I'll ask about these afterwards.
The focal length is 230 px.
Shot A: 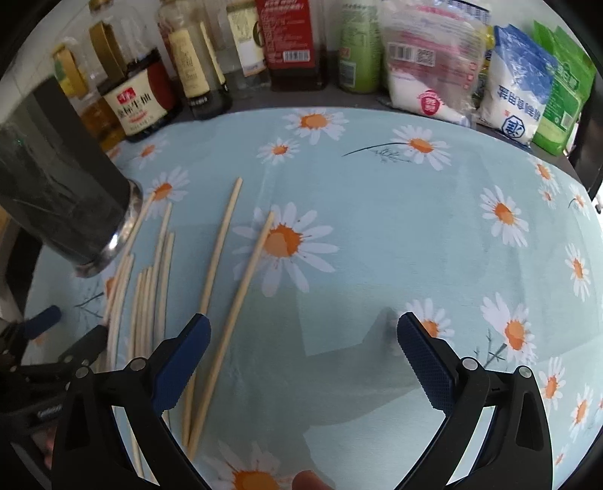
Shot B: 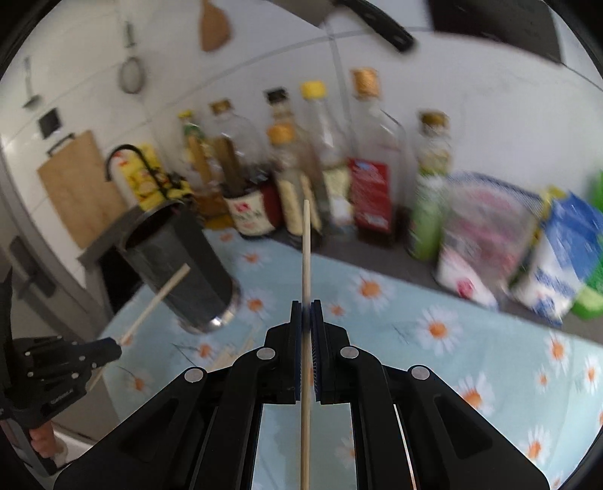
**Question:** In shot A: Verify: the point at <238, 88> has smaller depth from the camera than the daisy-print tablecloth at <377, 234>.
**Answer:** no

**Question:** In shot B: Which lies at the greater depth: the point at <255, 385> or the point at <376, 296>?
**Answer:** the point at <376, 296>

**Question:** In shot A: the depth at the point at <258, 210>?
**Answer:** 16.1 cm

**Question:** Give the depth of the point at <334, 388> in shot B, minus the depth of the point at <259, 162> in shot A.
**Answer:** -11.8 cm

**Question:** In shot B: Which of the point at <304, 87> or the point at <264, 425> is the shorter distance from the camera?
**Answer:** the point at <264, 425>

